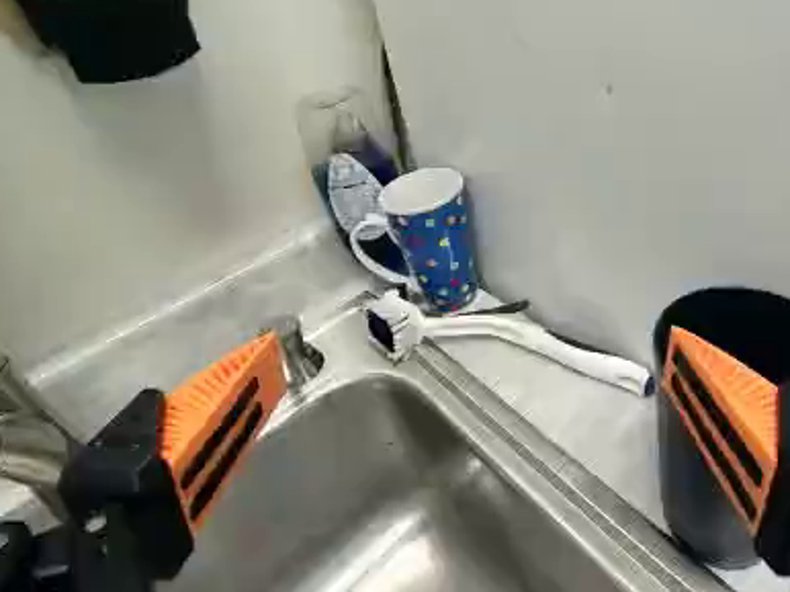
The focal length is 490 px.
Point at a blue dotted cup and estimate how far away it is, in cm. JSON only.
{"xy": [424, 203], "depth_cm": 48.1}
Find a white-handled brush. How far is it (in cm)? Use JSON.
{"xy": [398, 326], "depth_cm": 48.2}
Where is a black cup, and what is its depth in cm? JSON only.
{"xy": [780, 336], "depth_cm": 26.7}
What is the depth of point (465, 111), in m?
0.451
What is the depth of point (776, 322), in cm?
26.6
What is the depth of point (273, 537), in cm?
47.5
